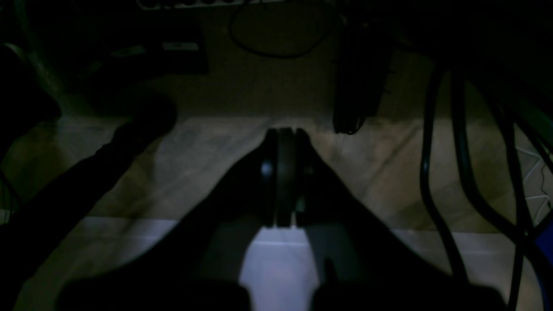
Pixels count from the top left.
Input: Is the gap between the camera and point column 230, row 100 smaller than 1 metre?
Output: Yes
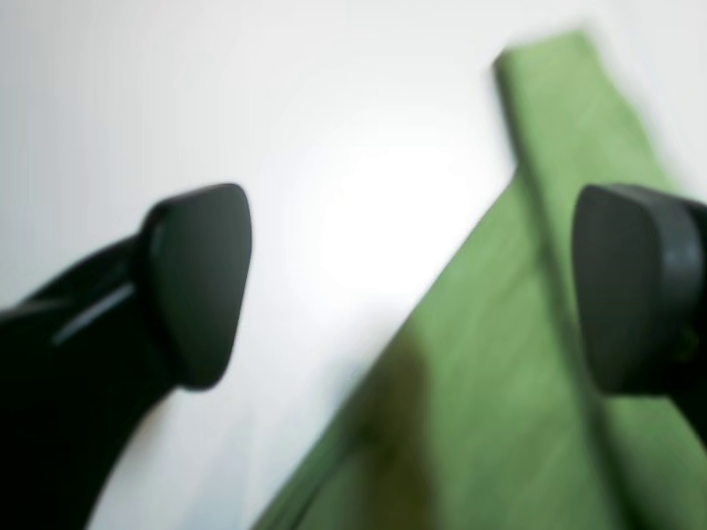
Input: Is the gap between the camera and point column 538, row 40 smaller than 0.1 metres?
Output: No
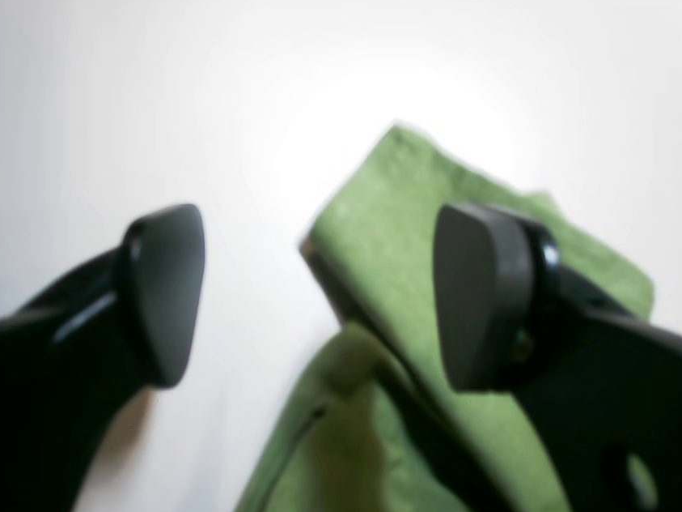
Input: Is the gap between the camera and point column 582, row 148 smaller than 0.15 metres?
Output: No
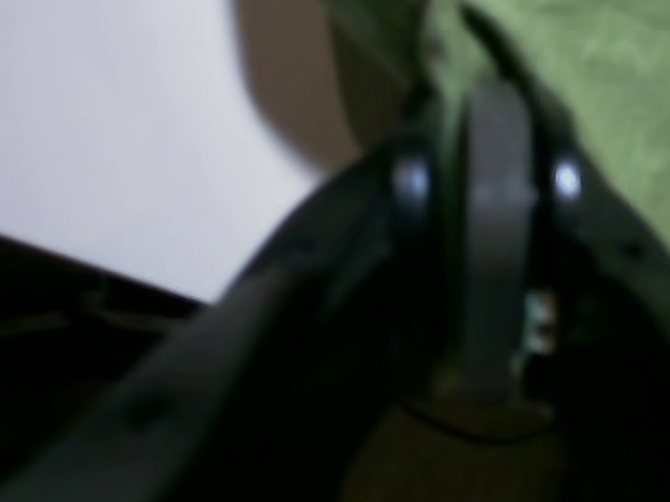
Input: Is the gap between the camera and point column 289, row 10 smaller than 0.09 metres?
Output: No
